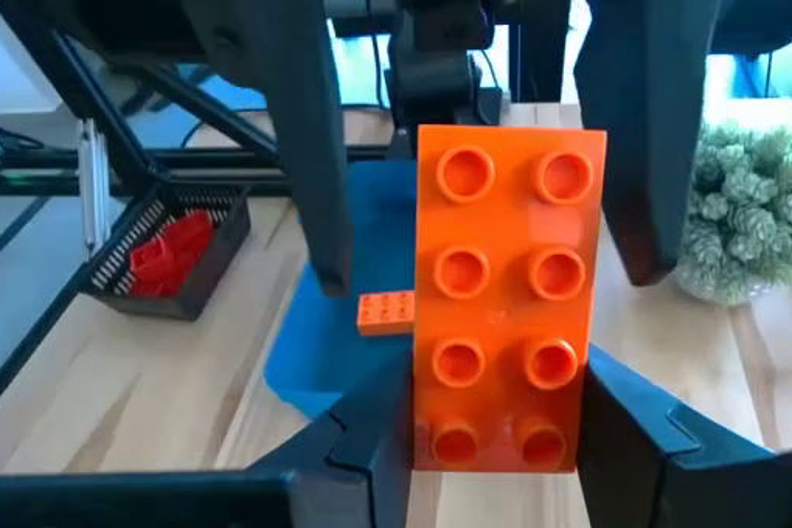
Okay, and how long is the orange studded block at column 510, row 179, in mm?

61 millimeters

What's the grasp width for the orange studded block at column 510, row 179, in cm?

3.1 centimeters

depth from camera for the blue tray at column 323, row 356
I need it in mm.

438 millimeters

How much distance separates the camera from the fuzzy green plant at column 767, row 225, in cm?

33.2 centimeters

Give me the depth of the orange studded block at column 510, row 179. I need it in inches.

3.3 inches

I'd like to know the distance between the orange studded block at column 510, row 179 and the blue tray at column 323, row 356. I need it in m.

0.379 meters

